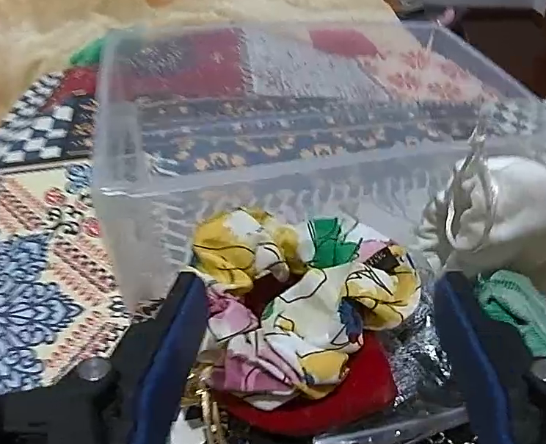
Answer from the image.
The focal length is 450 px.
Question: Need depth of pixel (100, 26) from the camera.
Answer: 56cm

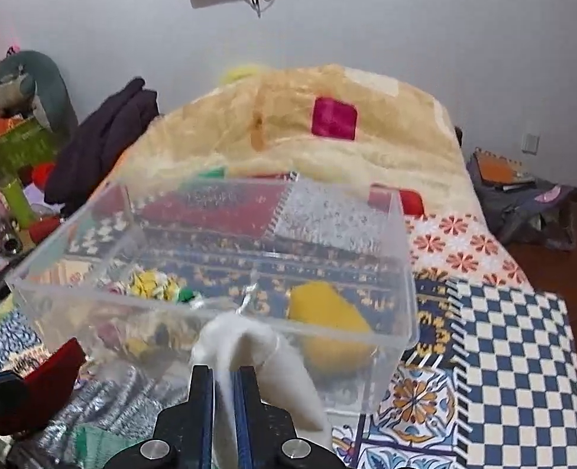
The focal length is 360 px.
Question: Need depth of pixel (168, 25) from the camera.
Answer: 132cm

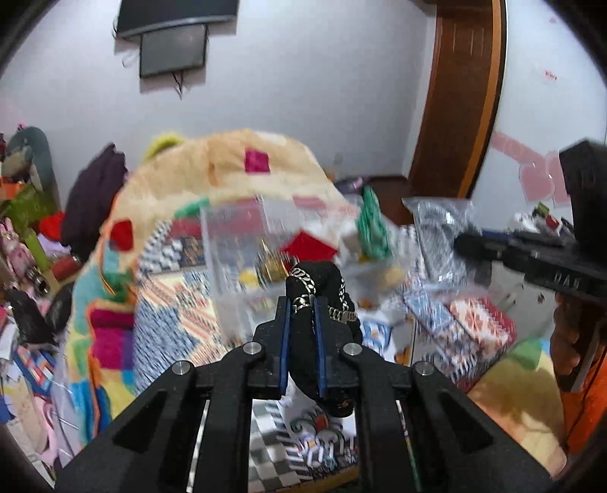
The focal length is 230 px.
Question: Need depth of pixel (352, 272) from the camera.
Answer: 23cm

